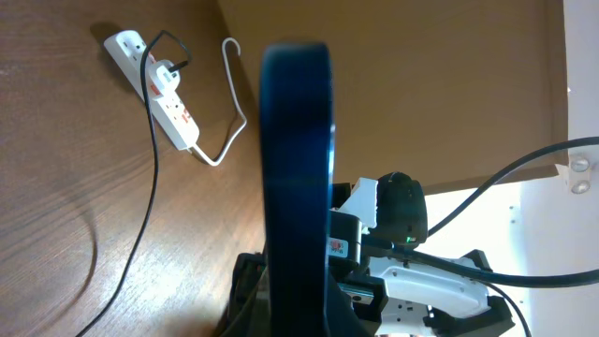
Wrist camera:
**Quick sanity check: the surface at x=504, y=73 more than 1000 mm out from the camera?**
no

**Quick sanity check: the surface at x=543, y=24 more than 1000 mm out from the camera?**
no

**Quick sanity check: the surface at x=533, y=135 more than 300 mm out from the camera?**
yes

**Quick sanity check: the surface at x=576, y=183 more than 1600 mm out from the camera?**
yes

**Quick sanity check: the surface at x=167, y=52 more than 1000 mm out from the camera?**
no

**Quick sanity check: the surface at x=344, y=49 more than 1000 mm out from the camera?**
no

